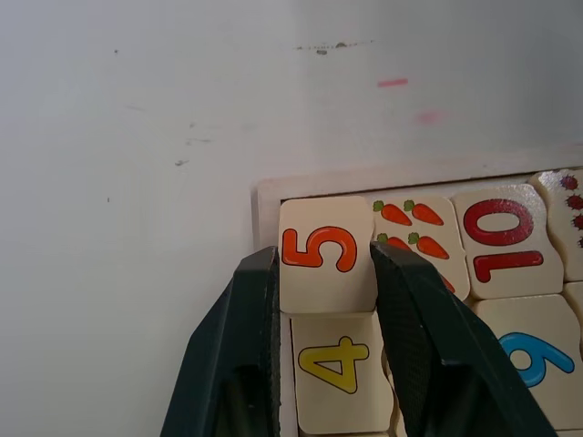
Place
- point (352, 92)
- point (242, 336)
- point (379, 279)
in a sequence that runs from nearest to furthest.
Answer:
point (242, 336) < point (379, 279) < point (352, 92)

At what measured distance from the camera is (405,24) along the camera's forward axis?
0.14m

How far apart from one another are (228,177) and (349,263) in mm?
59

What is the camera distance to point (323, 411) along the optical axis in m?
0.10

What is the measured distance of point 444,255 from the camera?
113mm

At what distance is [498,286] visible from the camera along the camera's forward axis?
10.9cm

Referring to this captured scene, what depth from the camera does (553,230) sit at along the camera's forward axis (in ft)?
0.37

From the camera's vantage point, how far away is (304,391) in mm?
107

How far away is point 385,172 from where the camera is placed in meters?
0.13

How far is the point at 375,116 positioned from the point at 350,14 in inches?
1.98

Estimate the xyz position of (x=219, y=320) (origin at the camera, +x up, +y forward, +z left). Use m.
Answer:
(-0.020, 0.071, 0.014)

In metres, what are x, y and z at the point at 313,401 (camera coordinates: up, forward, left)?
(-0.055, 0.106, -0.006)

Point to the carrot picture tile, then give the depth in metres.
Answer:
(411, 228), 0.117 metres

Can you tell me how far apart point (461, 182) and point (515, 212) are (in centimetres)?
1.9

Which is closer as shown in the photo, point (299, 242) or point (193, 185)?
point (299, 242)

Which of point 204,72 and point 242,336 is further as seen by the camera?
point 204,72

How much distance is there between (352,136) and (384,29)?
0.05 metres

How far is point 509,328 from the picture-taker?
0.10 meters
